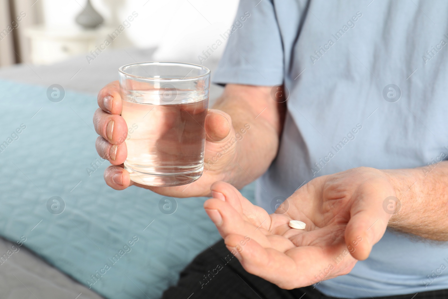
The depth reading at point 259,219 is 417 mm.
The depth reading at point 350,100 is 574 mm.
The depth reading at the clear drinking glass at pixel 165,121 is 415 mm.
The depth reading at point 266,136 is 612 mm.
